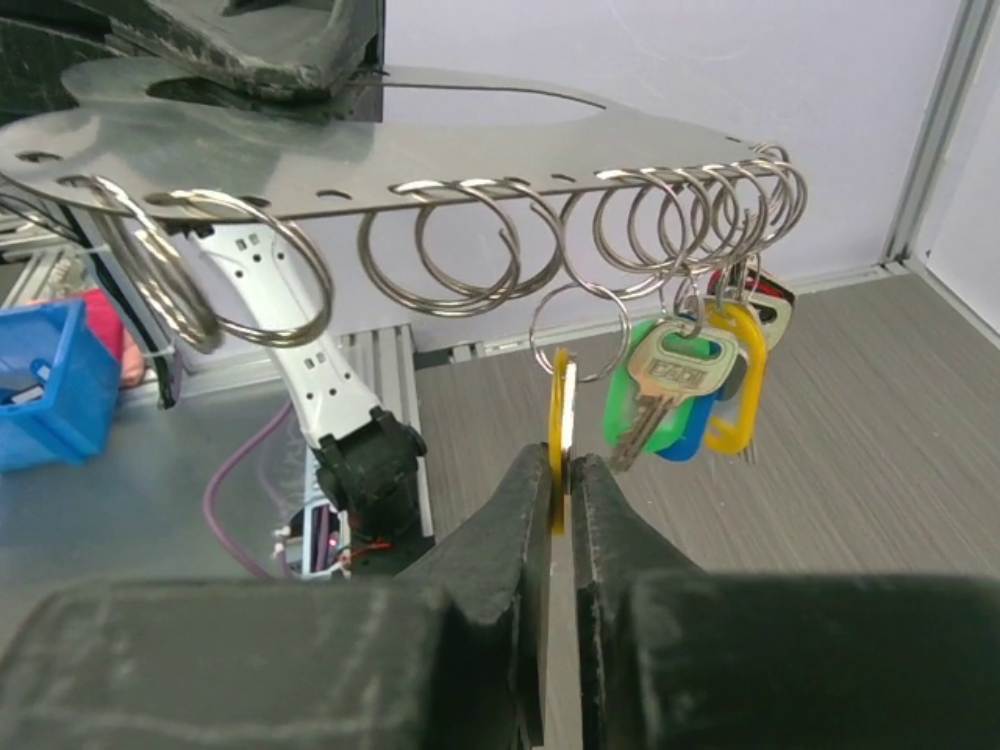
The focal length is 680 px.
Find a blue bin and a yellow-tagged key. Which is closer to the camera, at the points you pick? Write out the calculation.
Blue bin: pixel (25, 352), depth ≈ 78.2 cm
Yellow-tagged key: pixel (733, 316), depth ≈ 16.1 cm
Compare the depths: 16.1 < 78.2
Answer: yellow-tagged key
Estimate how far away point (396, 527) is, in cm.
65.0
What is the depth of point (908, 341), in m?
0.84
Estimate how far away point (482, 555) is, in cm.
8.6
